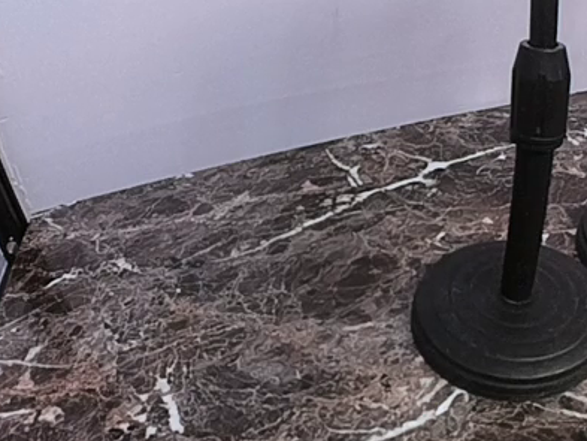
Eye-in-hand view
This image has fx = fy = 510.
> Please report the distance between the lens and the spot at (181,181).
about 44.5 cm
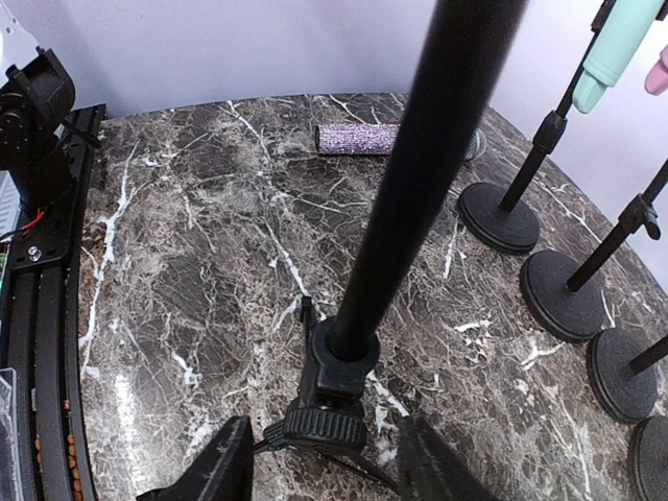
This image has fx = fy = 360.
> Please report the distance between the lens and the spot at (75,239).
about 28.4 cm
